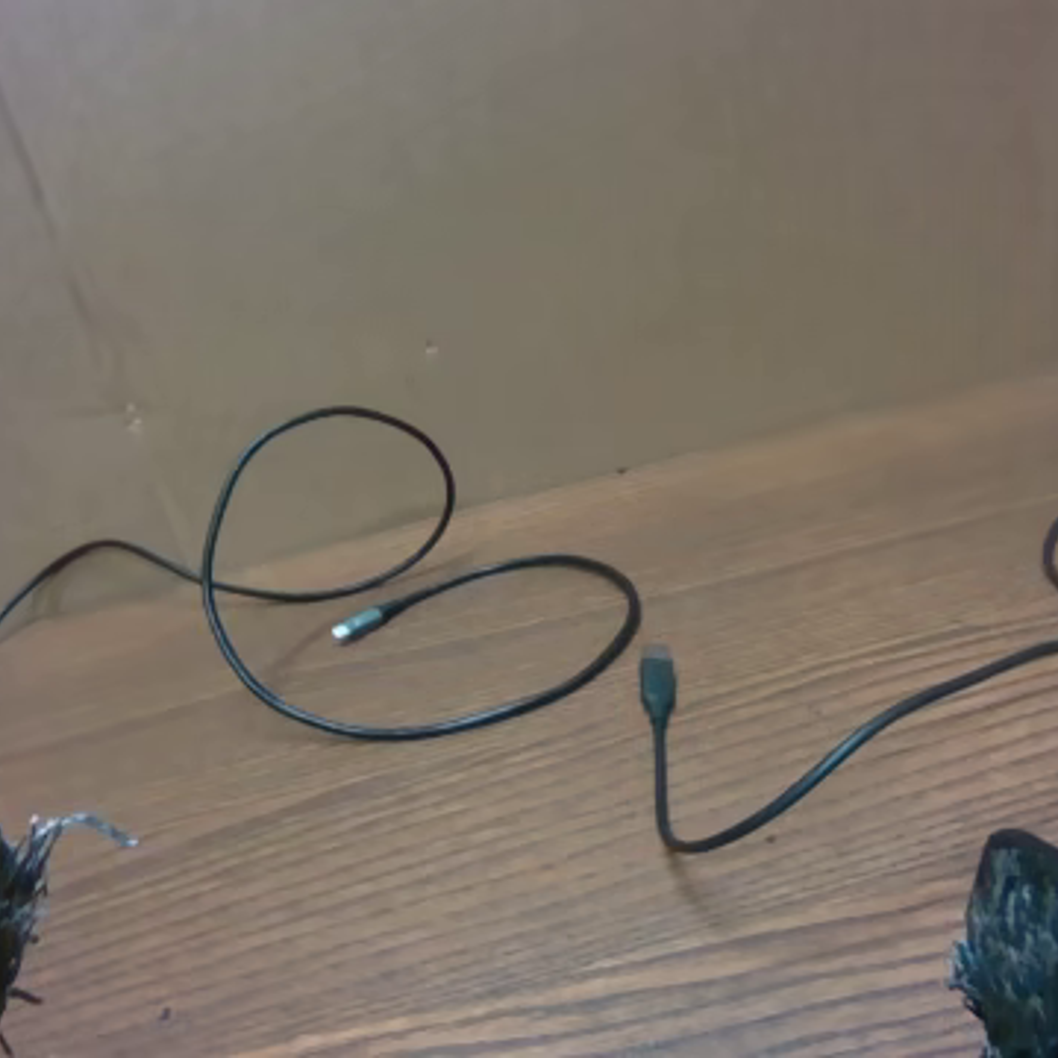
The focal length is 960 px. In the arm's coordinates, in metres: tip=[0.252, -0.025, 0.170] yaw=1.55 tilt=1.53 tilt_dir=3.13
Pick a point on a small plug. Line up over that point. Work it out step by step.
Small plug: pixel (653, 665)
Where the gripper would land: below the image
Gap right in the image ≈ 0.021 m
Gap up in the image ≈ 0.285 m
Image right, in the arm's axes = (cos(yaw), sin(yaw)) = (cos(1.55), sin(1.55)) = (0.021, 1.000)
Image up, in the arm's axes = (-sin(yaw), cos(yaw)) = (-1.000, 0.021)
Move = gap right * image right + gap up * image up = 0.021 * (0.021, 1.000) + 0.285 * (-1.000, 0.021) = (-0.285, 0.027) m
New position = tip + move = (0.252, -0.025) + (-0.285, 0.027) = (-0.033, 0.002) m
Distance to move = sqrt((-0.285)^2 + 0.027^2) = 0.286 m
Lined up already (within 0.02 m)? 0.286 >= 0.02, so no
